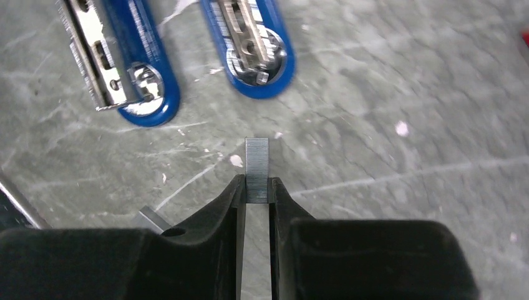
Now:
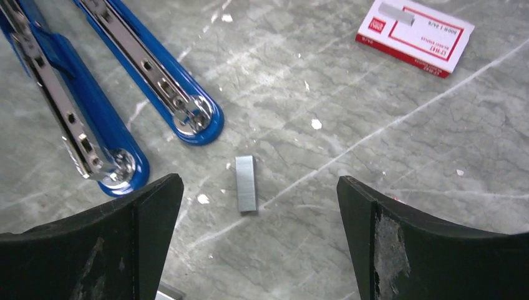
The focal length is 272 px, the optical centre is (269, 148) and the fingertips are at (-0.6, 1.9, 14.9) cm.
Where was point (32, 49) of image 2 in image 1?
out of view
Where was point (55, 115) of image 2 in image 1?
out of view
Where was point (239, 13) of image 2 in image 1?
out of view
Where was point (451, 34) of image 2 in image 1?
out of view
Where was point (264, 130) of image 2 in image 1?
[338, 110]
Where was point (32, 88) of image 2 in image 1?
out of view
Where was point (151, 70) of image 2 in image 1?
out of view
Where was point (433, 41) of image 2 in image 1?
out of view
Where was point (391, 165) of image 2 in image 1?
[452, 204]
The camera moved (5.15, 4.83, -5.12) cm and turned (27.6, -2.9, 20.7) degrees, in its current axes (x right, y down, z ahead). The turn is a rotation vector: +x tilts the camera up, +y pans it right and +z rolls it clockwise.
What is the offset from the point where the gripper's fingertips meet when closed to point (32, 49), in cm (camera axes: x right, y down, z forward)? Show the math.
Same point in image 1: out of view, so can't triangulate
Depth by eye ≈ 19.7 cm
Right of the camera ≈ -17.4 cm
Down from the camera ≈ -7.3 cm
Offset = (right, down, depth) - fingertips = (-17.4, -7.3, 19.7) - (-0.6, 1.9, 14.9) = (-16.8, -9.2, 4.8) cm
Between the fingers? no
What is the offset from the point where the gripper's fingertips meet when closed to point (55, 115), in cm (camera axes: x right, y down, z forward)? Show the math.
Same point in image 1: out of view, so can't triangulate
Depth by eye ≈ 18.2 cm
Right of the camera ≈ -14.5 cm
Down from the camera ≈ -2.2 cm
Offset = (right, down, depth) - fingertips = (-14.5, -2.2, 18.2) - (-0.6, 1.9, 14.9) = (-13.9, -4.1, 3.3) cm
Between the fingers? no
